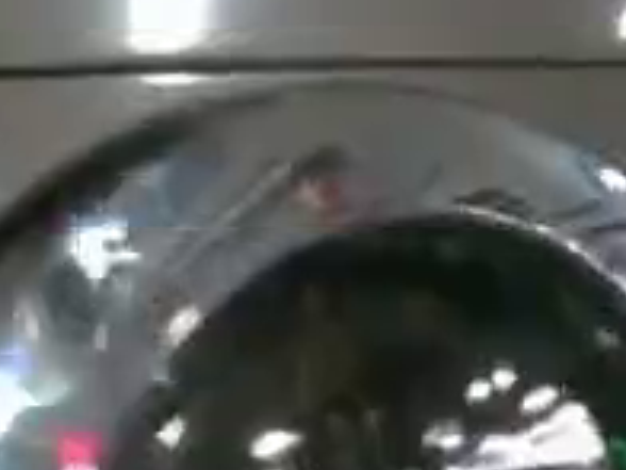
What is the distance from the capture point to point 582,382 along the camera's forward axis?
577mm

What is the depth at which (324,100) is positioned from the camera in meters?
0.545

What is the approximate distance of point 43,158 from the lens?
0.496 metres

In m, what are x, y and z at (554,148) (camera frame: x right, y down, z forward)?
(0.122, -0.043, 0.606)

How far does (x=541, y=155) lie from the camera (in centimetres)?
59.2

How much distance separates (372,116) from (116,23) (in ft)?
0.440

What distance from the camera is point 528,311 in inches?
22.46

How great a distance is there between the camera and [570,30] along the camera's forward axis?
655 millimetres

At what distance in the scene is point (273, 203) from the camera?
1.664 ft

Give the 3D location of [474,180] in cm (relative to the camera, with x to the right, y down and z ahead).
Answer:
(7.6, -2.5, 56.2)

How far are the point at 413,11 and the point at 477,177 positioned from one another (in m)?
0.106

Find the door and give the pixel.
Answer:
(336, 410)

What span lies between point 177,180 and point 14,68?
96mm

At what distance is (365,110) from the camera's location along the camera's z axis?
0.551m
